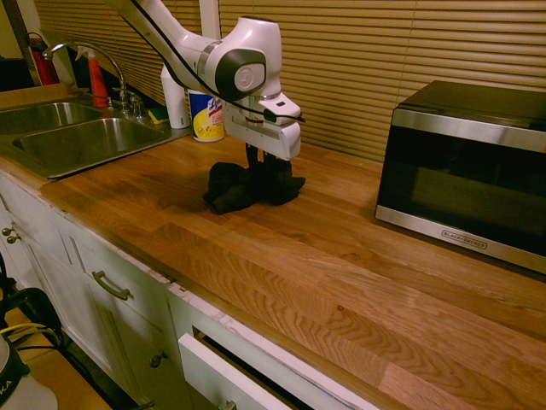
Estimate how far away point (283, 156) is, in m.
0.686
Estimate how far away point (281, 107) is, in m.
0.647
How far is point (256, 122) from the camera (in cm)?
68.3
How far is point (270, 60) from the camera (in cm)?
60.5
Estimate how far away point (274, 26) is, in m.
0.587
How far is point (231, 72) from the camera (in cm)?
54.1
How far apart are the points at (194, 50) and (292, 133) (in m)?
0.225
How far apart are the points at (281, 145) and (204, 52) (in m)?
0.221
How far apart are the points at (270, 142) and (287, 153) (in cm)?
4.7
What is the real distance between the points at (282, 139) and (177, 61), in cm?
23.4
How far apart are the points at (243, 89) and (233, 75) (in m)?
0.031
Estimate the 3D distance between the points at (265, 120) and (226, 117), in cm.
14.4
